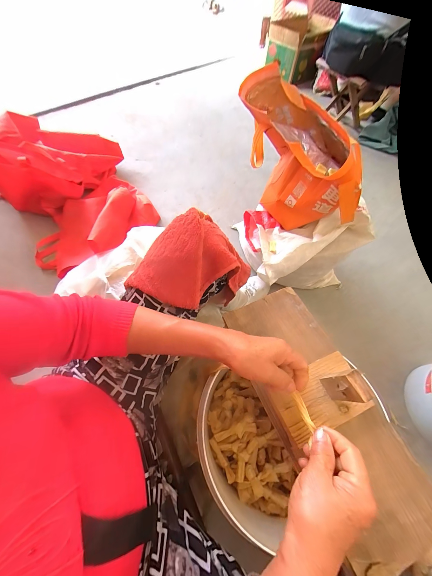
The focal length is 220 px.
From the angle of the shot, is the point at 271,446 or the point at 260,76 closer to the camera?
the point at 271,446

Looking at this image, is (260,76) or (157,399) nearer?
(157,399)

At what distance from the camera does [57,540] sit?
17.8cm

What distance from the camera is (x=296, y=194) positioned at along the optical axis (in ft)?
1.76

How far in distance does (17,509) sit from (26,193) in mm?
1077

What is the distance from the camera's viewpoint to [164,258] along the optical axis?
34.7cm

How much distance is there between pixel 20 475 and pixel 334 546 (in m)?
0.27

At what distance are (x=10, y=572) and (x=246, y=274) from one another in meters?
0.54

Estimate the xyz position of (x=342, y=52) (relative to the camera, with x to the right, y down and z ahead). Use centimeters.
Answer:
(62.8, -117.4, 110.6)

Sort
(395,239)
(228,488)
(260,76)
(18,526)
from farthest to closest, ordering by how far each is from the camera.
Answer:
(395,239) > (260,76) > (228,488) > (18,526)

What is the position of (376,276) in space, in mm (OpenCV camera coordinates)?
(636, -45, 877)

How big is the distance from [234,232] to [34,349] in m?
0.85

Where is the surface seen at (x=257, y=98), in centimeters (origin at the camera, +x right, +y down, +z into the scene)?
(9.8, -45.1, 52.7)

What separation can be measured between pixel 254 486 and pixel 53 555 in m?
0.30

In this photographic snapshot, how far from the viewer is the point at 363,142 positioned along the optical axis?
4.577 ft

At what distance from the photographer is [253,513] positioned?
1.256 ft

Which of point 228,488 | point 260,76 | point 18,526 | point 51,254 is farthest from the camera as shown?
point 51,254

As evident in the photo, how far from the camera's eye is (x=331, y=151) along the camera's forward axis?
0.57 meters

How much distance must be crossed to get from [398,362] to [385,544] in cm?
58.3

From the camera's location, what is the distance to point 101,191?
103.1cm

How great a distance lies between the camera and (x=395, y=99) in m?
1.42

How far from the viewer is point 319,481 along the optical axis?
0.738 ft

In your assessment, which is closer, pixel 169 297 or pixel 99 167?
pixel 169 297
